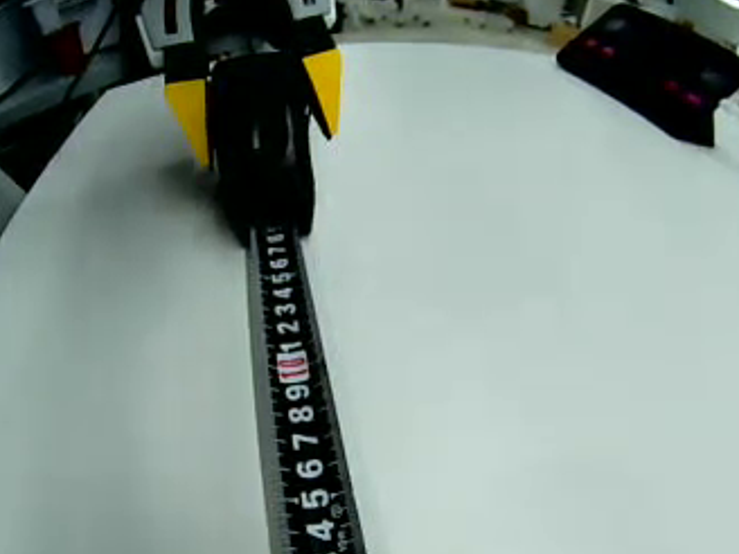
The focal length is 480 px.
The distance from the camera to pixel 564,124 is 0.35 m.
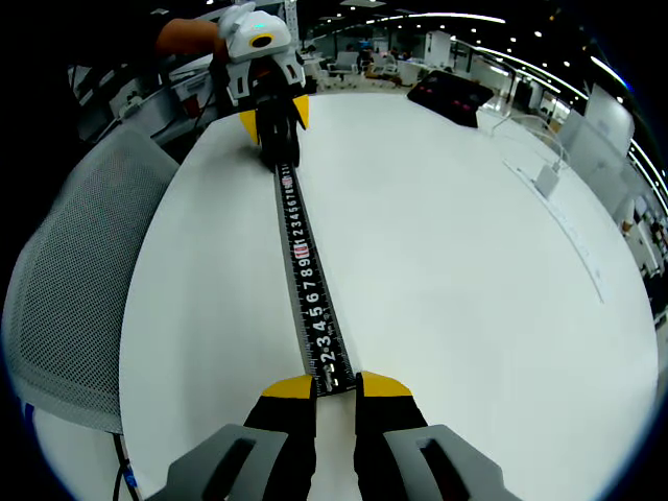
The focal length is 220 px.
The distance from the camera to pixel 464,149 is 0.28 m.
